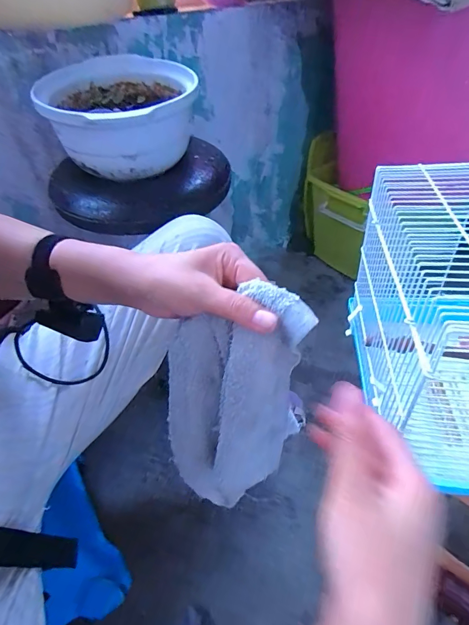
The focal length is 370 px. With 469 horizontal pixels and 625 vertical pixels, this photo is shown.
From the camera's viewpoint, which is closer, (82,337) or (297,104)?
(82,337)

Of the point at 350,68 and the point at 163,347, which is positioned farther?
the point at 350,68

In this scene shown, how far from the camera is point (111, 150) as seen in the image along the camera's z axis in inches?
22.03

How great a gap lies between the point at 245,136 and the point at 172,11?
34.5 centimetres

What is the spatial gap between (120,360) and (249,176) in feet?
2.54

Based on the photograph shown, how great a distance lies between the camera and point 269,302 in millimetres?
263

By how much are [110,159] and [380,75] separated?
0.82 m

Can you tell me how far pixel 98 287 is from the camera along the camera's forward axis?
0.34m

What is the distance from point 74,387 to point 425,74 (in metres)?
1.06

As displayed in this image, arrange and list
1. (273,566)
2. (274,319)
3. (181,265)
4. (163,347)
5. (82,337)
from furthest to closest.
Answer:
(273,566)
(163,347)
(82,337)
(181,265)
(274,319)

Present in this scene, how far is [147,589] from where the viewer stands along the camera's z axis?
2.084 feet

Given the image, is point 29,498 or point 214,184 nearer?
point 29,498

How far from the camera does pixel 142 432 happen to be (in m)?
0.82

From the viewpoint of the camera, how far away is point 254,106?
1015 millimetres

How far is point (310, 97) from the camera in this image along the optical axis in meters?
1.00

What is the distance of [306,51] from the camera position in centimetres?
93.3

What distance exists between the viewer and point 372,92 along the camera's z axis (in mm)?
1036

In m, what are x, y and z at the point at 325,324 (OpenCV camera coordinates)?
(0.261, 0.034, 1.060)

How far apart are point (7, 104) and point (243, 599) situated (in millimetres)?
1006

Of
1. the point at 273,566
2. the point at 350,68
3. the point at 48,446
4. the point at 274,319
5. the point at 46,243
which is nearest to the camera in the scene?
the point at 274,319

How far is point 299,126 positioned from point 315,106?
6.2cm

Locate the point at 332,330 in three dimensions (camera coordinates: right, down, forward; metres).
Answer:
(0.275, 0.051, 1.032)

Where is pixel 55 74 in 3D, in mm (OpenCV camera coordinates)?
(-313, -416, 643)
